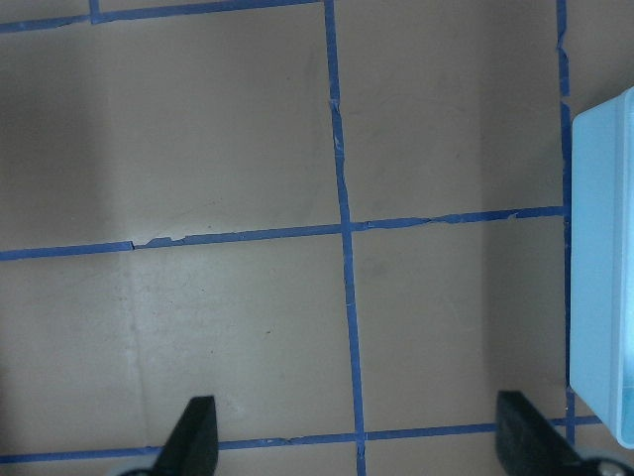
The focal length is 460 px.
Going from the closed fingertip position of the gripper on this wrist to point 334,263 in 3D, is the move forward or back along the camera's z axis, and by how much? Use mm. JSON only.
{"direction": "forward", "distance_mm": 337}

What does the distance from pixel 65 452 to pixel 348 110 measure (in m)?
0.50

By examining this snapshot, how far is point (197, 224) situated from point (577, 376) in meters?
0.44

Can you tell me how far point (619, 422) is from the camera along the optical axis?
401mm

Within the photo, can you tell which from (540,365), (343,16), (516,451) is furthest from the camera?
(540,365)

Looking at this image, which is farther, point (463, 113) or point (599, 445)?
point (599, 445)

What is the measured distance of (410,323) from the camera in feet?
1.65

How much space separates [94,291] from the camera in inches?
19.81

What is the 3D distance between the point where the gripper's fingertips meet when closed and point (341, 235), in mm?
339

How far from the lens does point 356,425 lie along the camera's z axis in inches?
20.42

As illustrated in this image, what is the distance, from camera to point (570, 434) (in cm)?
51.7

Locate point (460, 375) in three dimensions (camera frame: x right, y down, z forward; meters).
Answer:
(0.153, 0.156, 0.510)

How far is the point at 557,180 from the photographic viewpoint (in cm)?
48.3

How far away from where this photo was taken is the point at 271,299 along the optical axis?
0.50m

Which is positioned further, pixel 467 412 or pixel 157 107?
pixel 467 412

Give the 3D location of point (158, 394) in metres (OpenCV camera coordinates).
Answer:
(-0.185, 0.180, 0.517)

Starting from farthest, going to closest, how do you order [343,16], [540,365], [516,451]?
[540,365], [343,16], [516,451]

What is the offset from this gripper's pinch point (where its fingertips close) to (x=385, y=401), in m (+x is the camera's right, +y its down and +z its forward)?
(0.060, 0.127, 0.355)

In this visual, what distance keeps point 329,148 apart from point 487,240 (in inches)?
7.73

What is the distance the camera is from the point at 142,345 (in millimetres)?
510

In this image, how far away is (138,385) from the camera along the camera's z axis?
1.692 feet

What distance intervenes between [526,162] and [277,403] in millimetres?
377

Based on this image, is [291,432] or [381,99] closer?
[381,99]

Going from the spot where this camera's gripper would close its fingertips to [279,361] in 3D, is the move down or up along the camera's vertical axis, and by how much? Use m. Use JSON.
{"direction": "down", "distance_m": 0.081}

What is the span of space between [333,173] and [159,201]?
0.19 m

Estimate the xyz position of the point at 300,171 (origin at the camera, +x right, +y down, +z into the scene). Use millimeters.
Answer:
(-24, -68, 485)

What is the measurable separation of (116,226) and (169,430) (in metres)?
0.24
